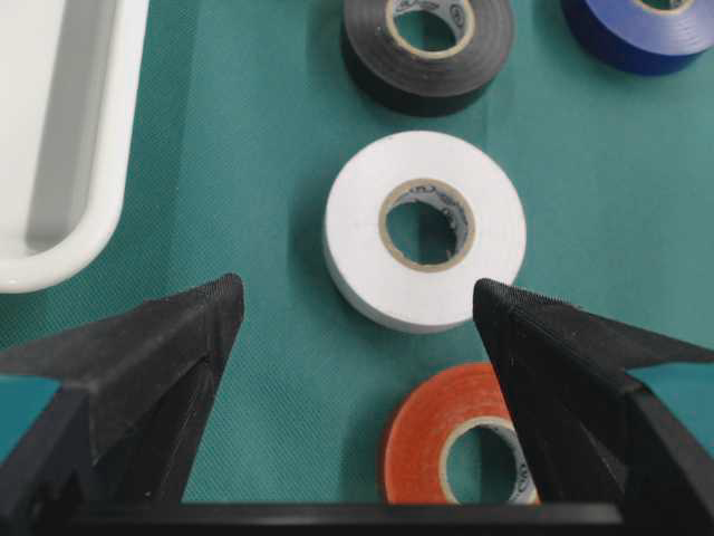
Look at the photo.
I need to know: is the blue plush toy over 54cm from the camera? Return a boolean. This photo doesn't show any blue plush toy.
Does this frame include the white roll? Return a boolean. True
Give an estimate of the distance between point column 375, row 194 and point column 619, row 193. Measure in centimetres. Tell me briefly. I'd say 11.0cm.
